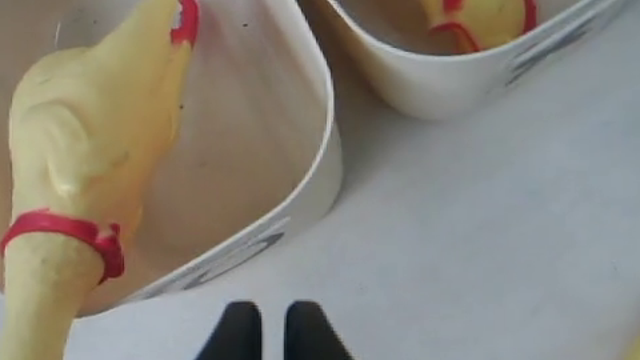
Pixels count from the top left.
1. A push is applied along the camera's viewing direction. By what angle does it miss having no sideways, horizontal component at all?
12°.
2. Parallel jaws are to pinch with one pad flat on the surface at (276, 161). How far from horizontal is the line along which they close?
89°.
